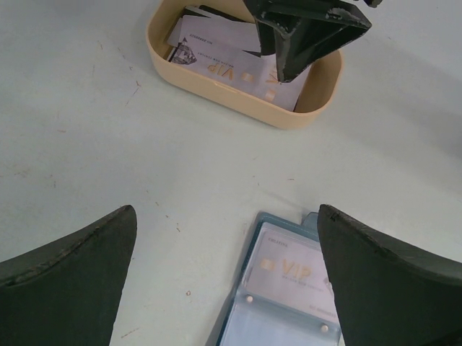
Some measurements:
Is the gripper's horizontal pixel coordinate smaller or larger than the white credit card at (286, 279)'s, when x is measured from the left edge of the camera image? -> smaller
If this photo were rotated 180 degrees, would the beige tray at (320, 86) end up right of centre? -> no
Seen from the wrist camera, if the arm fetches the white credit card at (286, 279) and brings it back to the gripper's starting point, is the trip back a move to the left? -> yes
